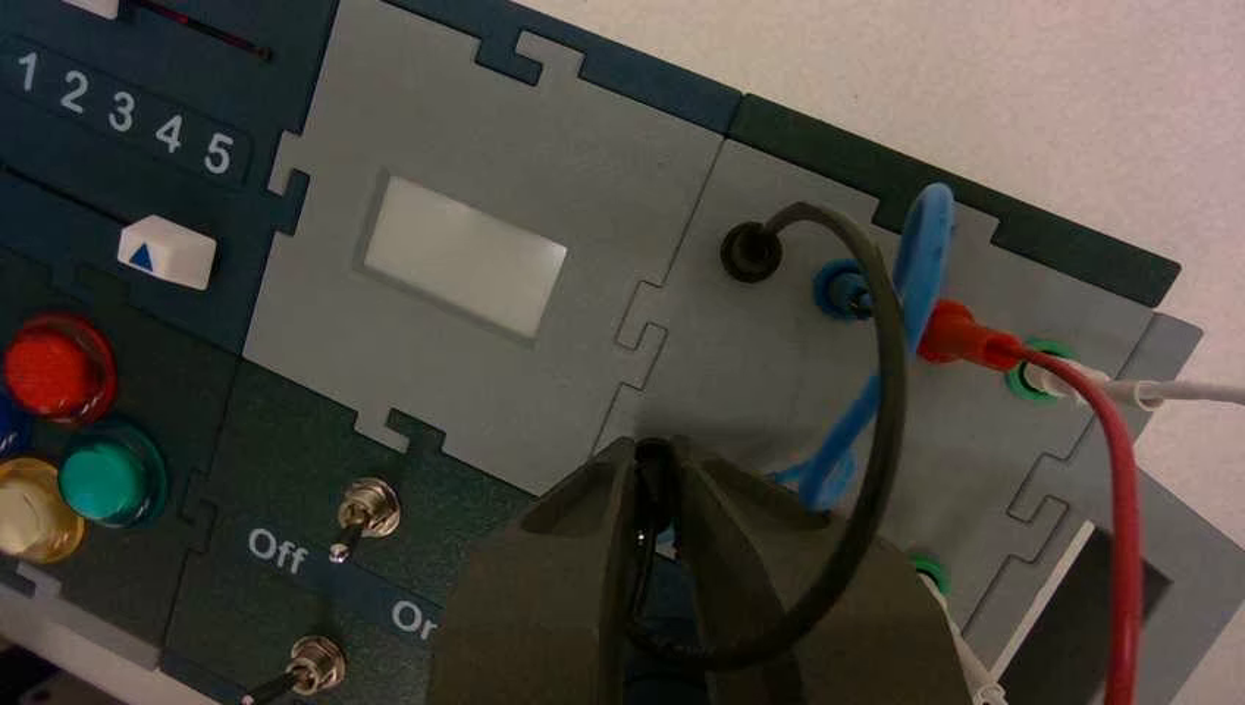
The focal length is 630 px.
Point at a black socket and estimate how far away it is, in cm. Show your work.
Position in the image: (752, 254)
Edge pixels: (720, 252), (781, 252)
Apparent size = 781 - 720 = 61 px
True size ~ 1.4 cm
Distance = focal length * true size / apparent size = 630 * 1.4 / 61 = 14.5 cm
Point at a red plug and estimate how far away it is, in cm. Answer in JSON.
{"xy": [962, 335], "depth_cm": 12.6}
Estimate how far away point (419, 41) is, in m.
0.148
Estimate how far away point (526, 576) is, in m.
0.077
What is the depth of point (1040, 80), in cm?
13.1
